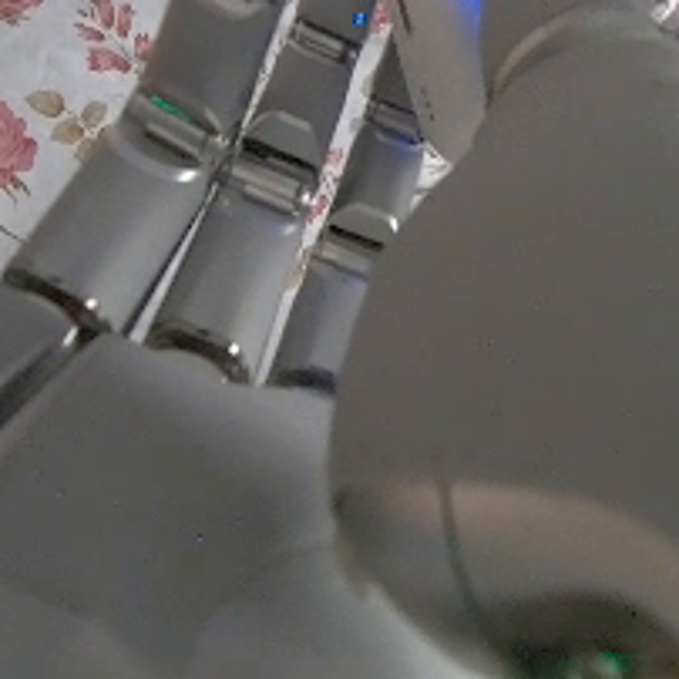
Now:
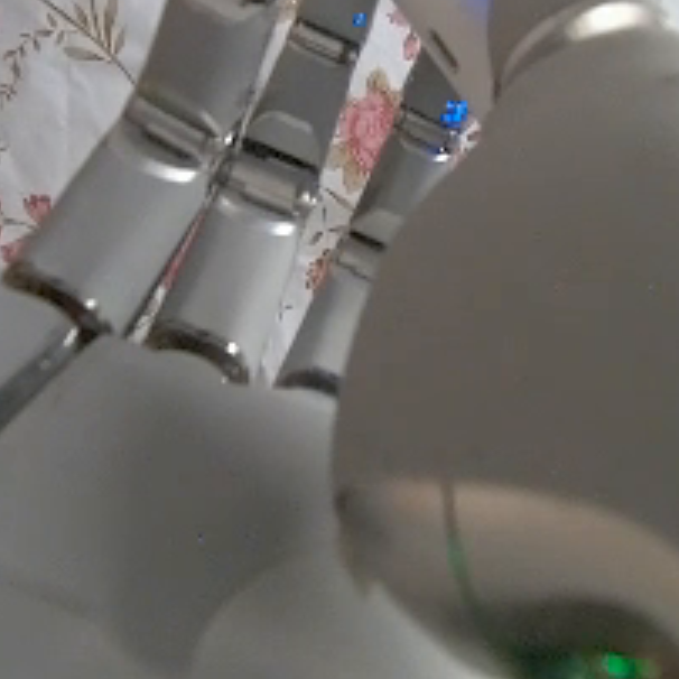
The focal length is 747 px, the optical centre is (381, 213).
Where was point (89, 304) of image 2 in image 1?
on the gripper
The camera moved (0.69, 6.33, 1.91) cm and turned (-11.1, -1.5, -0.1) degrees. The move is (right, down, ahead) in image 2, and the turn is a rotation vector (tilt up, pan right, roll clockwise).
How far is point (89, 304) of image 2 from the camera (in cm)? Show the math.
Same point in image 1: it moves with the camera, so can't triangulate
Depth: about 9.5 cm
